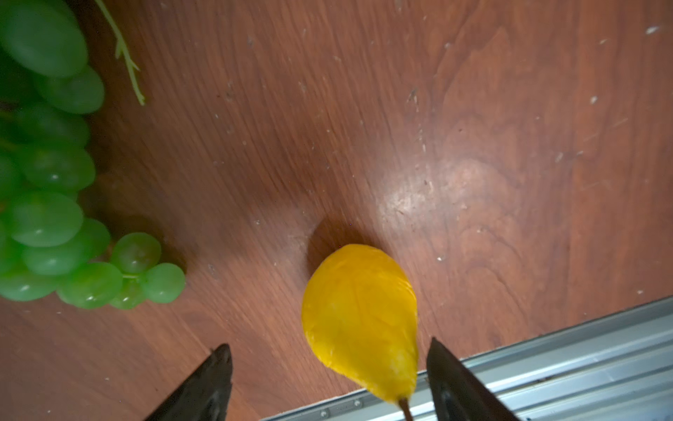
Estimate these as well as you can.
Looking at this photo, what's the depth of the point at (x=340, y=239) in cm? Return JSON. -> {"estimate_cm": 12.9}
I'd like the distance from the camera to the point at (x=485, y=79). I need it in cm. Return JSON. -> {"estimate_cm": 10.3}
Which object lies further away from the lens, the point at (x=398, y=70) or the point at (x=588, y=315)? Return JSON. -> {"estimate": "point at (x=588, y=315)"}
